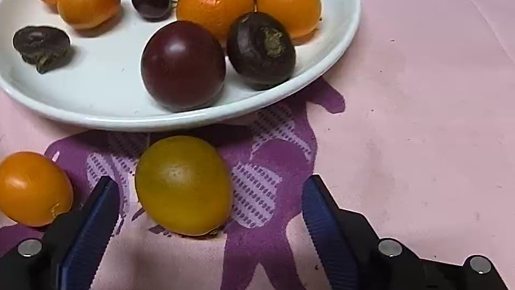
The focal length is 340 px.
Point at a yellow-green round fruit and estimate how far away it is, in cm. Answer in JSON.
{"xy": [183, 185], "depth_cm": 11.7}
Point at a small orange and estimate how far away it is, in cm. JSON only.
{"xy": [31, 188], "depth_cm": 12.0}
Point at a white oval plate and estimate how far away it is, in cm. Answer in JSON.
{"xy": [35, 83], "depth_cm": 17.9}
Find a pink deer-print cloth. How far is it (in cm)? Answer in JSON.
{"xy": [454, 106], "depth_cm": 16.1}
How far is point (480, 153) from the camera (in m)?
0.138
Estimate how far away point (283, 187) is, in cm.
14.1
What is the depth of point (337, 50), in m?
0.152
